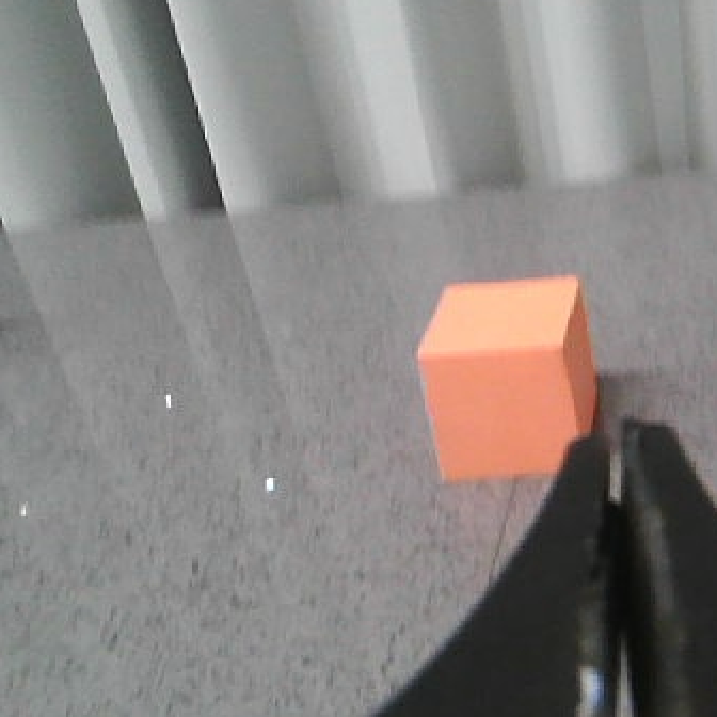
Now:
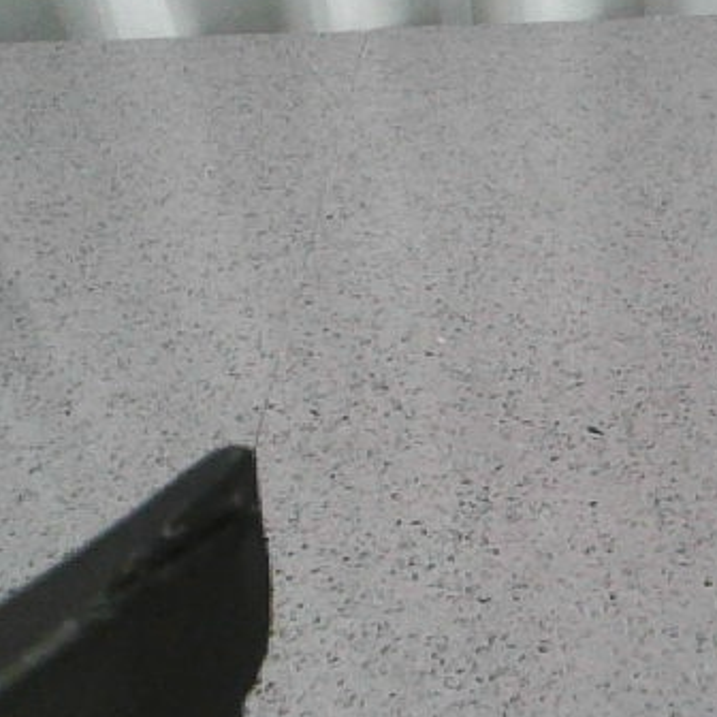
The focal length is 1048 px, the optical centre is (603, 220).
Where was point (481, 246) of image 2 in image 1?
[707, 340]
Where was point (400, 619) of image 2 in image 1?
hidden
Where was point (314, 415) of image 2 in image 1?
hidden
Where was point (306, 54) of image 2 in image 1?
[544, 197]
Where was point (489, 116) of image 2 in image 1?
[709, 237]
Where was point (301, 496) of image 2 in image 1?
hidden
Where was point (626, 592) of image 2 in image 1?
out of view
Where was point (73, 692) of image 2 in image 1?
on the gripper
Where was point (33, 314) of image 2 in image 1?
[325, 397]
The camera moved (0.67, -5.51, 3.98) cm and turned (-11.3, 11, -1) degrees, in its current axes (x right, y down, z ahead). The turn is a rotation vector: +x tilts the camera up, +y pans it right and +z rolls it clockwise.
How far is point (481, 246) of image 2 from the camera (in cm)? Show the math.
In image 1: (707, 340)
Lens distortion: small
With the camera's turn undone = (707, 340) rotated by (11.3, -11, 1) degrees = (504, 132)
Disparity in y = 132 - 246 = -114 px
Pixels from centre = 132 - 220 = -88 px
Depth = (focal length * move down - pixels from centre * move ahead) / disparity = (1048 * (-5.51) - (-88) * 3.98) / (-114) = (-5774.48 - (-350.24)) / (-114) = -5424.24 / (-114) = 47.6 cm
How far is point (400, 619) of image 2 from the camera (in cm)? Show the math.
In image 1: hidden, so can't triangulate
Estimated depth ≈ 32.6 cm
